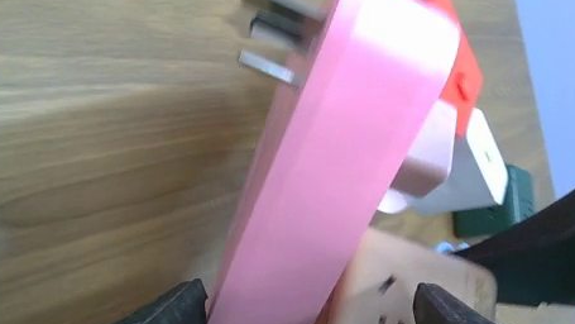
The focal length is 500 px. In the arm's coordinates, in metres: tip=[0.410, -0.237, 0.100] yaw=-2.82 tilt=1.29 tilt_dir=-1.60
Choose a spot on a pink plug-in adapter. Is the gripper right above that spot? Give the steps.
Pink plug-in adapter: at (364, 75)
Going straight down, the gripper lands at: (310, 291)
Gap right in the image ≈ -0.028 m (as if seen from straight overhead; perspective puts the point's pixel right of the landing spot)
Gap up in the image ≈ 0.043 m
Image right, in the arm's axes = (cos(yaw), sin(yaw)) = (cos(-2.82), sin(-2.82)) = (-0.949, -0.316)
Image up, in the arm's axes = (-sin(yaw), cos(yaw)) = (0.316, -0.949)
Move = gap right * image right + gap up * image up = -0.028 * (-0.949, -0.316) + 0.043 * (0.316, -0.949) = (0.040, -0.032) m
Target = tip + move = (0.410, -0.237) + (0.040, -0.032) = (0.450, -0.269) m
Length of the move = sqrt(0.040^2 + (-0.032)^2) = 0.051 m
Lined up (within 0.02 m)? 0.051 >= 0.02, so no
